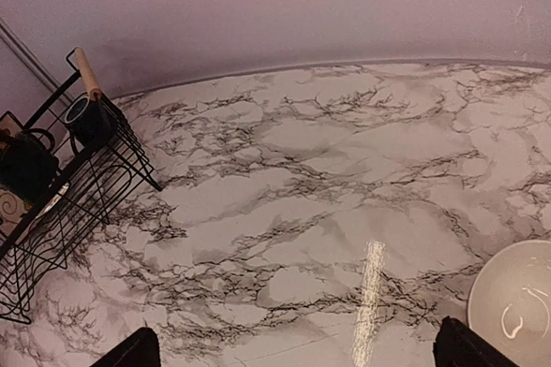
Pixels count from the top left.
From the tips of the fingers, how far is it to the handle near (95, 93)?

It's 39.1 centimeters.

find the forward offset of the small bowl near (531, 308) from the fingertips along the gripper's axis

9.3 centimeters ahead.

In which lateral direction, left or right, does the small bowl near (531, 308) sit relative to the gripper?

right

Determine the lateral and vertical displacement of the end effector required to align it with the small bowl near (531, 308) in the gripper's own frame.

It's 22.4 centimeters to the right and 11.7 centimeters down in the gripper's frame.

